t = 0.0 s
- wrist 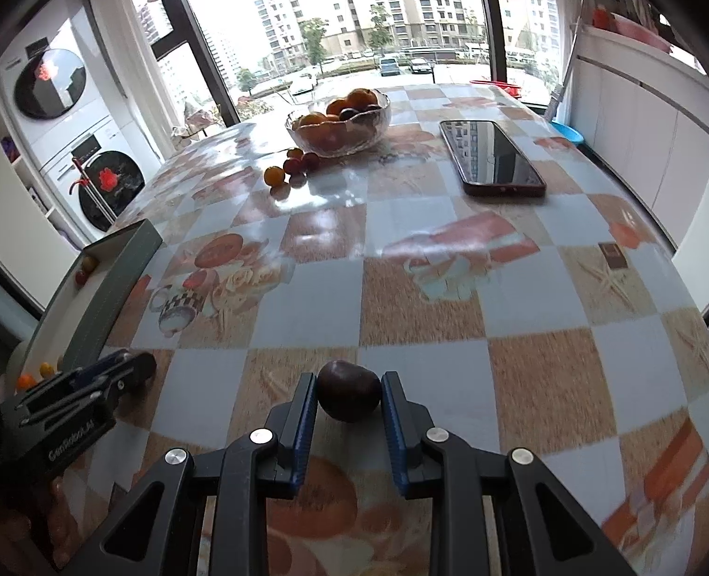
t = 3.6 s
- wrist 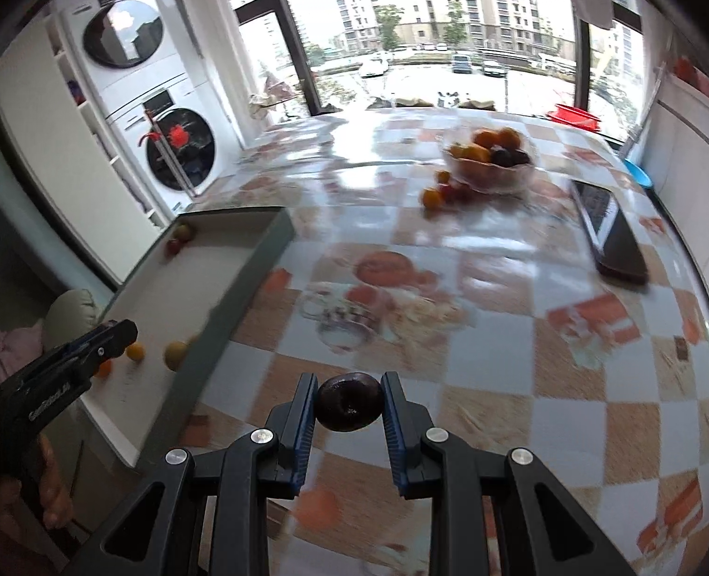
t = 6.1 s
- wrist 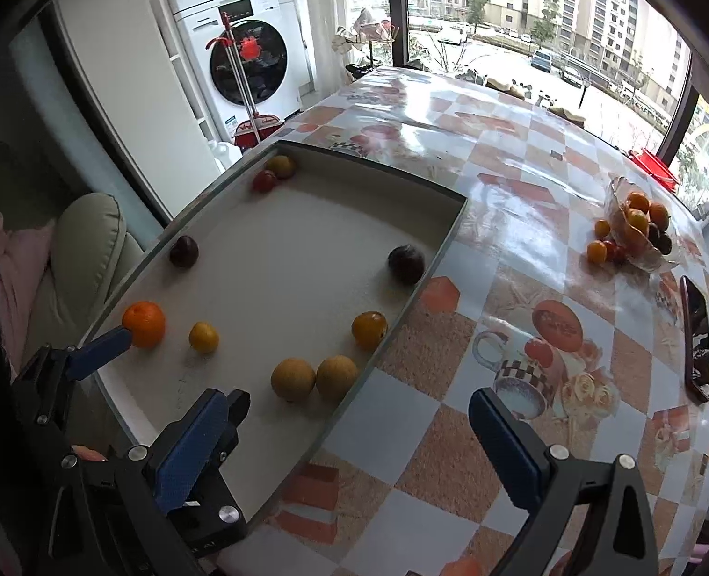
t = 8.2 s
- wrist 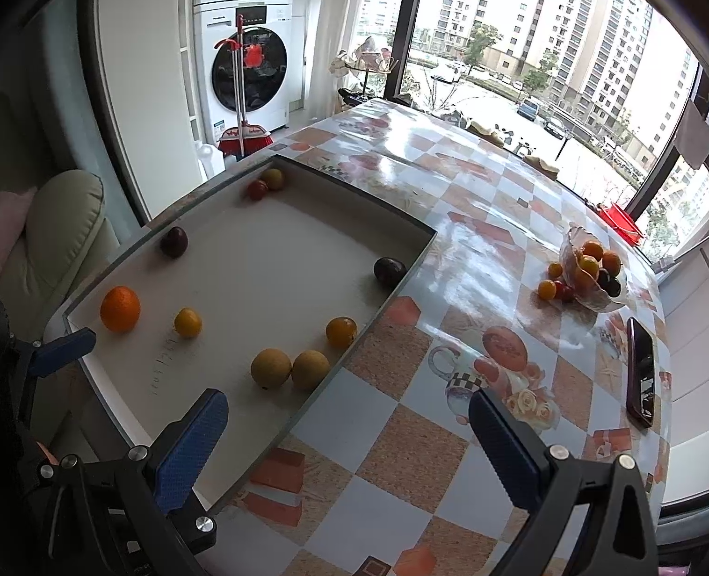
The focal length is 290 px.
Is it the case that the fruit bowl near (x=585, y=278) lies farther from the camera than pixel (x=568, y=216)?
No.
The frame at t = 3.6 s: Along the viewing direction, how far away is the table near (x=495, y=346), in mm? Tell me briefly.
Roughly 188 mm.
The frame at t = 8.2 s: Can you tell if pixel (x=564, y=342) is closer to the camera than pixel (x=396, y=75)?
Yes.
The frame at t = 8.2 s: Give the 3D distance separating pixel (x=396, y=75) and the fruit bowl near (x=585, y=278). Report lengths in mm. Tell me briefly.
That's roughly 1775 mm.
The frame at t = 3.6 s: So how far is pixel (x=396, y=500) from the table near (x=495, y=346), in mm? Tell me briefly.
125 mm or so.
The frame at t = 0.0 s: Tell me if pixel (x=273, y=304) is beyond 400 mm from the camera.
No.
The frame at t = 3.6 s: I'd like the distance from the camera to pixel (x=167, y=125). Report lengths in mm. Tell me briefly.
1091 mm or so.
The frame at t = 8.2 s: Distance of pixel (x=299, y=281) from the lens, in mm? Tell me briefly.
Somewhere near 245 mm.
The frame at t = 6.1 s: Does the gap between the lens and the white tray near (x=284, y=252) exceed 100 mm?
Yes.
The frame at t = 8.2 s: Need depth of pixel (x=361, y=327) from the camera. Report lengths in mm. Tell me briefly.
Around 227 mm.
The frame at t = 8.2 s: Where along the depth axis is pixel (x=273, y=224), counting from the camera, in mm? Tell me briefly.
About 282 mm.
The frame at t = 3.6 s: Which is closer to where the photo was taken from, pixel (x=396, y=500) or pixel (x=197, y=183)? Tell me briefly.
Pixel (x=396, y=500).
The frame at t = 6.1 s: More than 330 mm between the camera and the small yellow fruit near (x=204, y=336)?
No.
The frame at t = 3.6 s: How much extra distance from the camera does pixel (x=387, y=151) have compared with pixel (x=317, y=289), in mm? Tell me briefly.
Pixel (x=387, y=151) is 151 mm farther back.
